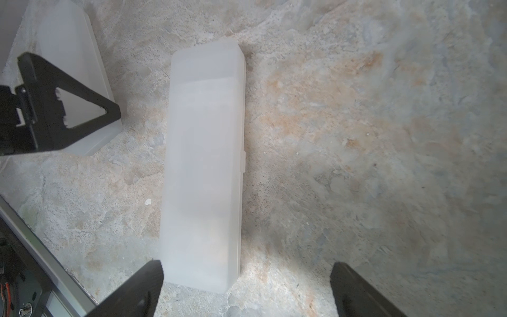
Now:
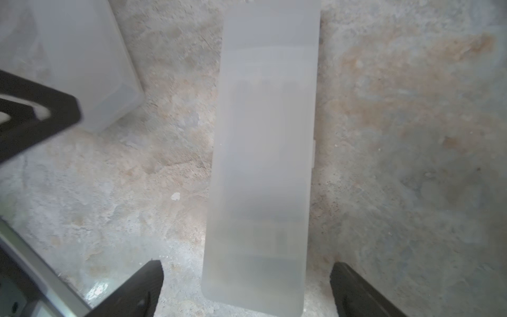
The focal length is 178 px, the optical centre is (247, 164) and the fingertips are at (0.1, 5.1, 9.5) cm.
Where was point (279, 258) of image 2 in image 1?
[213, 247]
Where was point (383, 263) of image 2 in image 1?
[303, 249]
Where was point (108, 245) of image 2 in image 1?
[101, 244]
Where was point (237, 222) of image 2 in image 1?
[184, 221]
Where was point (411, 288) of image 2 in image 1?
[326, 269]
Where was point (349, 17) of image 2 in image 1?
[271, 47]
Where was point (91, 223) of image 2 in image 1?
[89, 227]
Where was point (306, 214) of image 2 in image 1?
[237, 211]
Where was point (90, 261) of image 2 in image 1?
[88, 257]
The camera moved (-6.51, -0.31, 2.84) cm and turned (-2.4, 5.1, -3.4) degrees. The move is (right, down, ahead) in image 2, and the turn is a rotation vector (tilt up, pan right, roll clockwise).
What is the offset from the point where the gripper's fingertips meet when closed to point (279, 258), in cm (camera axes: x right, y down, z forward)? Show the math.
Same point in image 1: (213, 247)
Lens distortion: small
With the camera's turn undone = (213, 247) rotated by (2.4, -5.1, 3.4) degrees = (192, 237)
Parallax in x = 192 - 279 = -87 px
Pixels from centre = 192 - 247 = -55 px
Depth = (focal length × move right - pixels from centre × move ahead) / parallax = (178 × (-6.51) - (-55) × 2.84) / (-87) = (-1158.78 - (-156.2)) / (-87) = -1002.58 / (-87) = 11.5 cm
Right of the camera ≈ 2.1 cm
Down from the camera ≈ 5.7 cm
From the fingertips = (right, down, depth) - fingertips = (2.1, 5.7, 11.5) - (0.1, 5.1, 9.5) = (2.0, 0.6, 2.0) cm
Between the fingers? no
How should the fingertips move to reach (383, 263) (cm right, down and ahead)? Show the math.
Same point in image 1: (303, 249)
Lens distortion: small
With the camera's turn undone = (303, 249) rotated by (2.4, -5.1, 3.4) degrees = (280, 241)
Parallax in x = 280 - 383 = -103 px
Pixels from centre = 280 - 247 = 33 px
Depth = (focal length × move right - pixels from centre × move ahead) / parallax = (178 × (-6.51) - 33 × 2.84) / (-103) = (-1158.78 - 93.72) / (-103) = -1252.5 / (-103) = 12.2 cm
Right of the camera ≈ 9.4 cm
Down from the camera ≈ 6.4 cm
From the fingertips = (right, down, depth) - fingertips = (9.4, 6.4, 12.2) - (0.1, 5.1, 9.5) = (9.3, 1.3, 2.7) cm
Between the fingers? no
